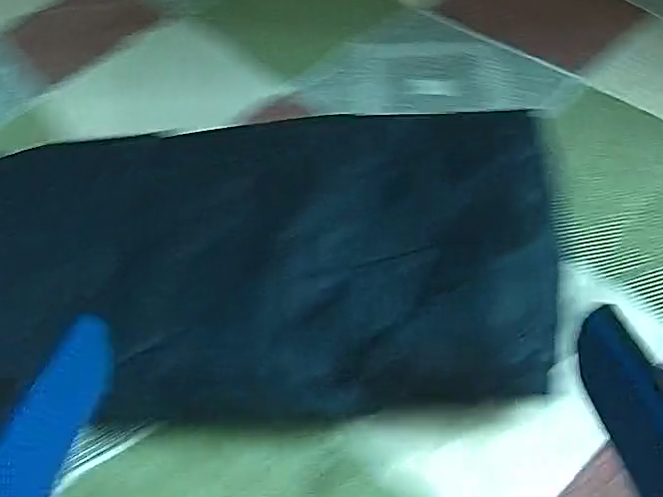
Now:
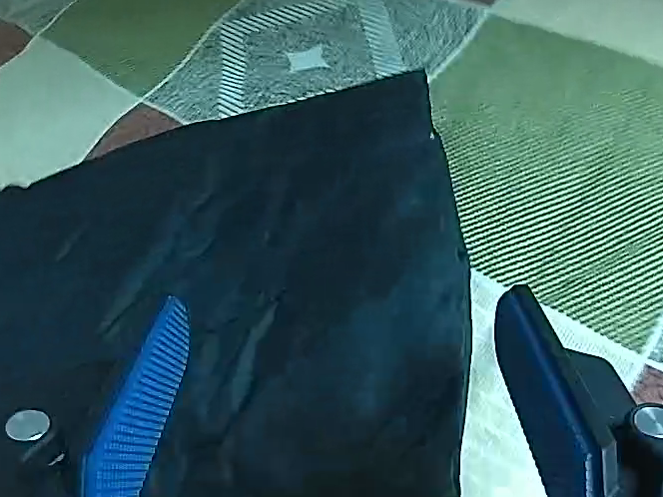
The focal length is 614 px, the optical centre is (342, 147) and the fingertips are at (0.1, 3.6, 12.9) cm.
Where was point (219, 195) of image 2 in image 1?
[374, 168]
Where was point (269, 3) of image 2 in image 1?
[396, 36]
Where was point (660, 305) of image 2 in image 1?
out of view
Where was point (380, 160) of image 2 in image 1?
[508, 164]
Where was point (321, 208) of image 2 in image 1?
[460, 190]
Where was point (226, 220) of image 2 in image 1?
[381, 187]
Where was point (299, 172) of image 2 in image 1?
[440, 163]
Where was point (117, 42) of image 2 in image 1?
[256, 38]
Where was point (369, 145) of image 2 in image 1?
[498, 153]
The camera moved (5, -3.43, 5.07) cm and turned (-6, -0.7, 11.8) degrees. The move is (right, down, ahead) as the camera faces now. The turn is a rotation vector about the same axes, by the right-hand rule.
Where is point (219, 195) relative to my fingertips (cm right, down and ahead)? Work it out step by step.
Match in image 1: (374, 168)
Lens distortion: small
With the camera's turn undone = (374, 168) rotated by (6, 0.7, -11.8) degrees = (379, 96)
Disparity in x = 379 - 219 = 160 px
Pixels from centre = 379 - 342 = 37 px
Depth = (focal length * move right - pixels from centre * move ahead) / disparity = (614 * 5 - 37 * 5.07) / 160 = (3070 - 187.59) / 160 = 2882.41 / 160 = 18.0 cm
Right of the camera = (x - centre x) * depth / focal length = (219 - 342) * 18.0 / 614 = -3.6 cm
Down from the camera = (y - centre y) * depth / focal length = (195 - 147) * 18.0 / 614 = 1.4 cm
From the fingertips = (right, down, depth) - fingertips = (-3.6, 1.4, 18.0) - (0.1, 3.6, 12.9) = (-3.7, -2.2, 5.1) cm
Between the fingers? no
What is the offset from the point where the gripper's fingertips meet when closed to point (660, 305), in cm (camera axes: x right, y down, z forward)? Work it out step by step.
Match in image 1: out of view, so can't triangulate
Depth ≈ 14.2 cm
Right of the camera ≈ 8.4 cm
Down from the camera ≈ 4.2 cm
From the fingertips = (right, down, depth) - fingertips = (8.4, 4.2, 14.2) - (0.1, 3.6, 12.9) = (8.3, 0.6, 1.3) cm
Between the fingers? no
